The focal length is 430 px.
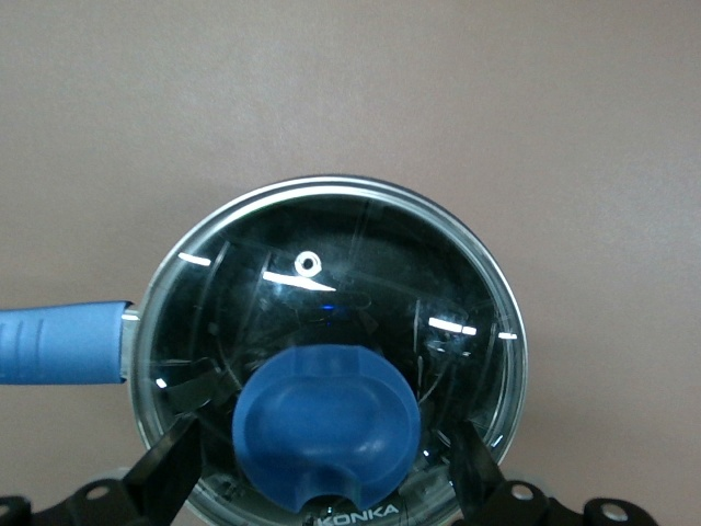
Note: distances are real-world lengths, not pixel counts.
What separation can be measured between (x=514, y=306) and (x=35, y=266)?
0.275m

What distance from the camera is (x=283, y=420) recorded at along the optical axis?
0.134 metres

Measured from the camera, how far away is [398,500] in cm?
16.9

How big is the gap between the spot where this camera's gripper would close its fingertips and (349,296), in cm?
5.2

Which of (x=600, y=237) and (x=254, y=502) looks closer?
(x=254, y=502)

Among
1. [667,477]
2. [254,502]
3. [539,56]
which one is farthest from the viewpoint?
[667,477]

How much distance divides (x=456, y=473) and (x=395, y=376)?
0.127ft

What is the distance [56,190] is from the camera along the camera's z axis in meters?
0.253

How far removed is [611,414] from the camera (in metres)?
0.284

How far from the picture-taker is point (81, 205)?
10.02 inches

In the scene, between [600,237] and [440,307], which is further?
[600,237]

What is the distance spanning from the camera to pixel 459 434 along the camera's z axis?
0.451 feet

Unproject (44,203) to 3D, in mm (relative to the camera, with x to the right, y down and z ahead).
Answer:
(-187, -39, 253)

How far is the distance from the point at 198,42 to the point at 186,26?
0.42 inches

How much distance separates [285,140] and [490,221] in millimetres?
134

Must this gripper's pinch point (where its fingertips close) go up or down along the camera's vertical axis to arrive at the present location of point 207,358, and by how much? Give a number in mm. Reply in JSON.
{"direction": "up", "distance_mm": 25}

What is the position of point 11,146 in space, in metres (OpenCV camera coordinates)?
(-0.202, -0.072, 0.249)

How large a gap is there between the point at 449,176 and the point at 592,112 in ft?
0.313

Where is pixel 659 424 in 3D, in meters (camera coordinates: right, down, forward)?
(0.208, 0.107, 0.286)

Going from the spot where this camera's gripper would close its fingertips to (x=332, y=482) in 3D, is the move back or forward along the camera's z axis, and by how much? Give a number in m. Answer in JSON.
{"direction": "back", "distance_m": 0.031}

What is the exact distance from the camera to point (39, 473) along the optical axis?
276 mm

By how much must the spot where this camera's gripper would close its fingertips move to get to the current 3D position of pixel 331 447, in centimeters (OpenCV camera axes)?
(0.3, -0.5, -3.0)

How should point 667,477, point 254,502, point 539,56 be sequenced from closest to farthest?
point 254,502 < point 539,56 < point 667,477

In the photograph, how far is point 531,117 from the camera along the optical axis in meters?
0.256

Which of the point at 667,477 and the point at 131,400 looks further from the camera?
the point at 667,477

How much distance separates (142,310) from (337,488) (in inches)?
4.11

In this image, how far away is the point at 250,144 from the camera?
0.253 metres
